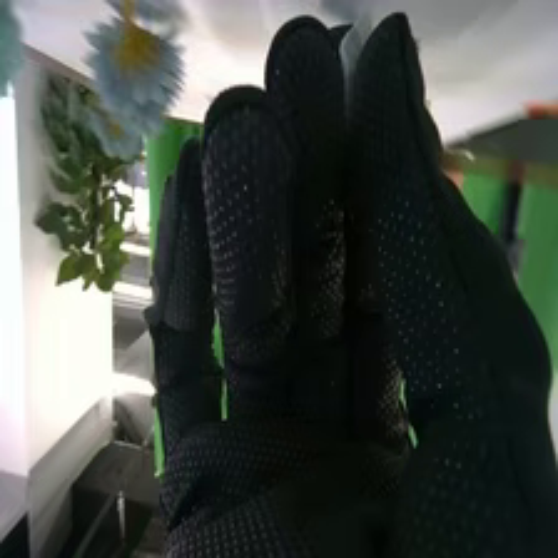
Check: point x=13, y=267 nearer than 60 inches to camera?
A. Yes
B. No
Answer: B
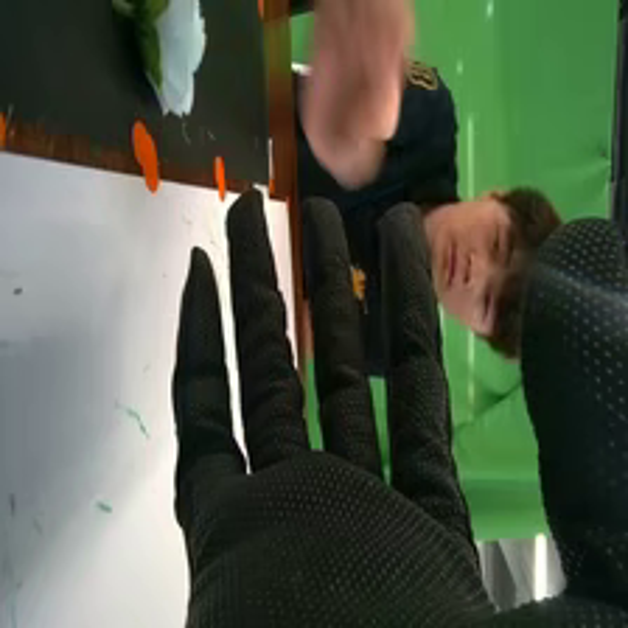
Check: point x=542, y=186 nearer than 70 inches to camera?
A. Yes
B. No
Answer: A
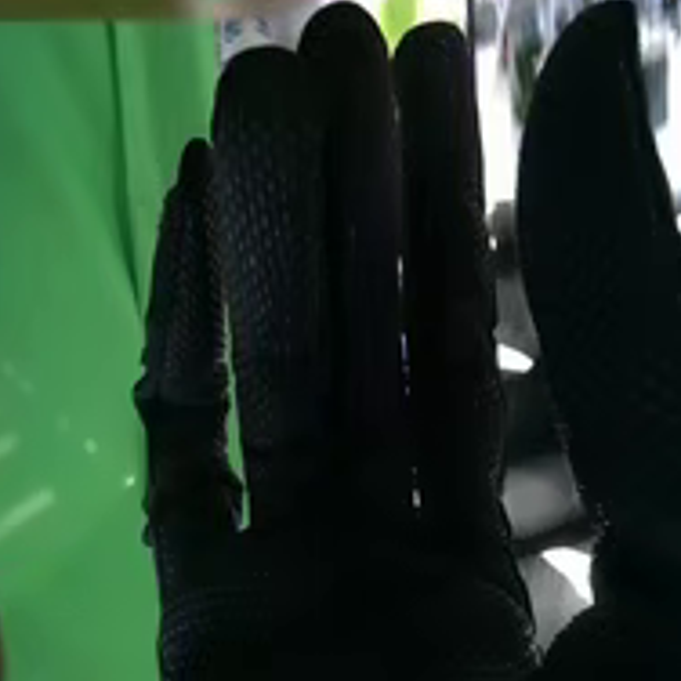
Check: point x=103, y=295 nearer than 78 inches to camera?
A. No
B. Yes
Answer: B
